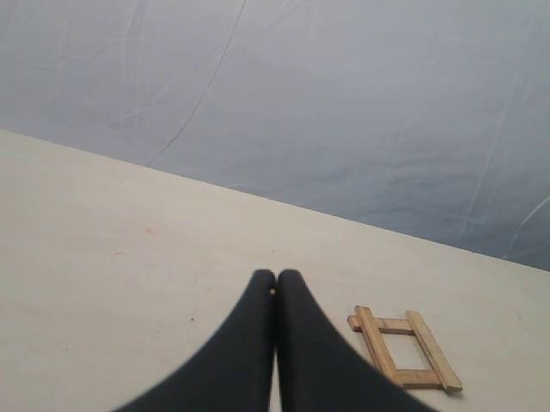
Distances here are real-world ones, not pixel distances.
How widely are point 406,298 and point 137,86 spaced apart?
23.07 inches

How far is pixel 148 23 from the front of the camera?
75.2cm

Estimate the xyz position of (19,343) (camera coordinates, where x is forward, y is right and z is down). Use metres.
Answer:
(0.334, -0.198, 0.123)

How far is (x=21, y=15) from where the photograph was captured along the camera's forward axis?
715 mm

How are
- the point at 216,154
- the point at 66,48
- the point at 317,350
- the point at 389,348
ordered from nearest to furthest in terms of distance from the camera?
the point at 317,350, the point at 389,348, the point at 66,48, the point at 216,154

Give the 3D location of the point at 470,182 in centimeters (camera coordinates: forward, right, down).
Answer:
(95.9, 44.3, -1.0)

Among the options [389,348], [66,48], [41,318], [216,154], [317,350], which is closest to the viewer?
[317,350]

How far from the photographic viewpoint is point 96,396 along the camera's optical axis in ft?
1.03

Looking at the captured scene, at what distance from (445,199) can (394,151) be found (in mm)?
177

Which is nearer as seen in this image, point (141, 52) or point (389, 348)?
point (389, 348)

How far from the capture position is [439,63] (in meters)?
0.86

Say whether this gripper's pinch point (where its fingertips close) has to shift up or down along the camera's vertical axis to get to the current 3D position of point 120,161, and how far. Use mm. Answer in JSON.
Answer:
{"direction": "up", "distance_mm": 73}

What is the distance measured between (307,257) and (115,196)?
28.0cm

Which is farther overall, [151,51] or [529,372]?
[151,51]

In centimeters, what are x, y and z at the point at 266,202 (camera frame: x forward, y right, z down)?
(73.3, -1.2, 2.8)

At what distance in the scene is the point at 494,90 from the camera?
0.89 meters

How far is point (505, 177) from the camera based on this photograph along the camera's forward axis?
3.168 ft

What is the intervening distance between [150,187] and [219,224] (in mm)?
127

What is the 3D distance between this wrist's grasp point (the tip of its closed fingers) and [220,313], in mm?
338

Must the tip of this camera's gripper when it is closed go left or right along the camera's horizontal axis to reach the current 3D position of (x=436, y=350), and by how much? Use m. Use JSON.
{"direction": "right", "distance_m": 0.186}

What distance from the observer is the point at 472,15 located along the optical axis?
83.2 cm

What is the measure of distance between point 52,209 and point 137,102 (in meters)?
0.34

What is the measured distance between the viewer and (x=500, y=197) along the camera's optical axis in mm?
982

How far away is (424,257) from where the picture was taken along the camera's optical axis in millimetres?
730

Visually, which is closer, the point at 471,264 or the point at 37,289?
the point at 37,289

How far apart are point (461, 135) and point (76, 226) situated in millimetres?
777

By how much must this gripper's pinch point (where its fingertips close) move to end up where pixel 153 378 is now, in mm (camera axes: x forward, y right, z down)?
(224, -98, 122)
